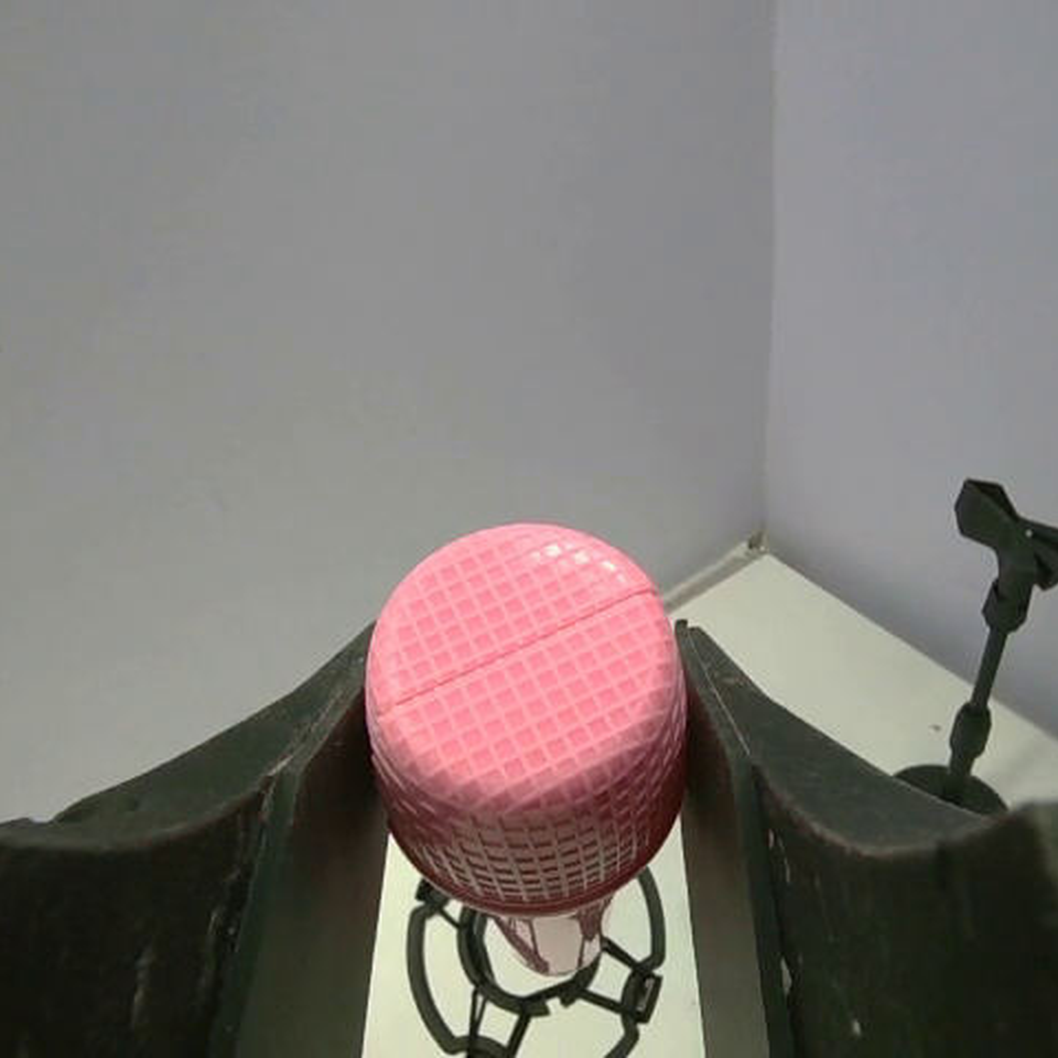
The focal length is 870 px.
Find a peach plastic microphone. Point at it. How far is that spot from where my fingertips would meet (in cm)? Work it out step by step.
Where the fingertips would meet: at (544, 648), depth ≈ 14.9 cm
Peach plastic microphone: at (523, 682), depth ≈ 11.0 cm
Ahead = object depth − fingertip depth = 11.0 − 14.9 = -3.9 cm
Right of the fingertips ≈ -0.1 cm
Down from the fingertips ≈ -0.1 cm
Total distance = √(ahead² + right² + down²) = √((-3.9)² + (-0.1)² + (-0.1)²) = 3.9 cm
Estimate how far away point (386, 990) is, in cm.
64.5
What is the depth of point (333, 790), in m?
0.10
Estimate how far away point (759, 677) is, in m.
0.85
